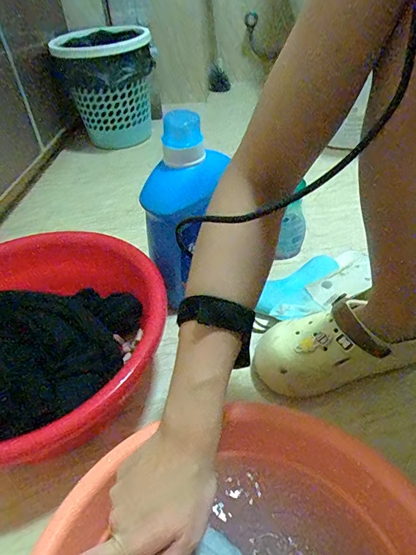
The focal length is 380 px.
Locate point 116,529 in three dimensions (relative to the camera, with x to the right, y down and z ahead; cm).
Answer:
(-6.8, 18.9, 28.8)

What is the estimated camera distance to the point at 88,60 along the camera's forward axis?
903 millimetres

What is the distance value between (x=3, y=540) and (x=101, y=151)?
86.0cm

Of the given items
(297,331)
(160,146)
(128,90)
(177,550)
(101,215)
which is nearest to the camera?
(177,550)

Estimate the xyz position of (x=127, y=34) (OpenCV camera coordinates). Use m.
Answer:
(-0.227, -0.681, 1.079)

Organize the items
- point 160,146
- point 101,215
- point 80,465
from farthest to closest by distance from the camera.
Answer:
point 160,146
point 101,215
point 80,465

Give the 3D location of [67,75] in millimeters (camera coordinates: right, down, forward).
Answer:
(-327, -472, 896)

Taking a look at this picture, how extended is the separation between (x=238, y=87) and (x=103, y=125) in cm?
63.7

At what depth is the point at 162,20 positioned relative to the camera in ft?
3.81

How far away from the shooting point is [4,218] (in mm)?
863

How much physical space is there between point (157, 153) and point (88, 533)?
102.0 centimetres

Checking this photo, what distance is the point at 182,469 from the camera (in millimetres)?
293

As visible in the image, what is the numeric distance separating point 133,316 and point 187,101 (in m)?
1.01

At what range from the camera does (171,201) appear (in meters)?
0.55

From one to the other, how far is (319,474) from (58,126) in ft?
3.28

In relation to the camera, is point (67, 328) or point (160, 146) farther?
point (160, 146)

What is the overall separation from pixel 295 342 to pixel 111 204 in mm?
568

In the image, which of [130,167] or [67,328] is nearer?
[67,328]

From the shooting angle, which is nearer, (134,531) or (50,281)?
(134,531)

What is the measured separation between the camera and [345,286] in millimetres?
628

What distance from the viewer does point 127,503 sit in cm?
29.7

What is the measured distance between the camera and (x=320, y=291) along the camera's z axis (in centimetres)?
62.8

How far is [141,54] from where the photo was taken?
0.99 meters
